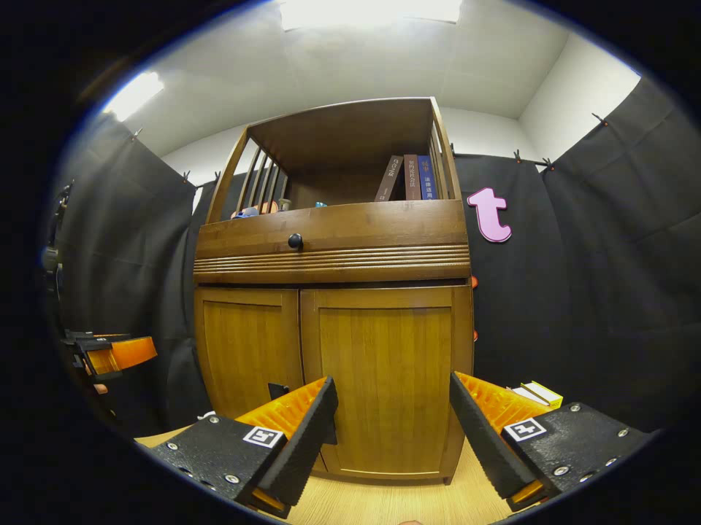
Prompt: Estimate how far from the lens the round dark knob @ (295,240) is. Give it in centimeters. A rough figure will do. Number only.
Response: 40

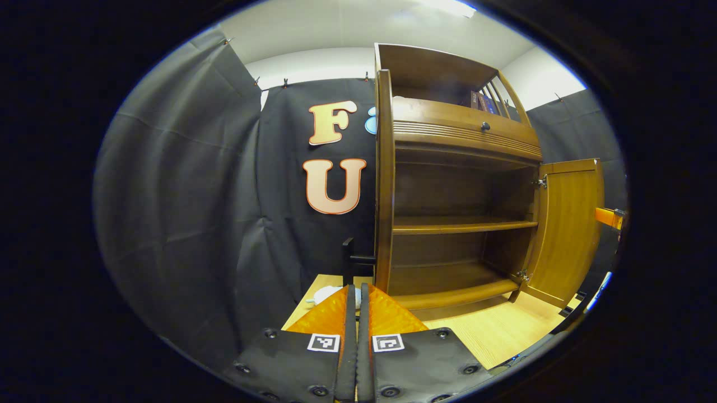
Prompt: Estimate how far from the lens point (413,189) is. Give it in centimeters. A rough figure will do. Number only.
Response: 73

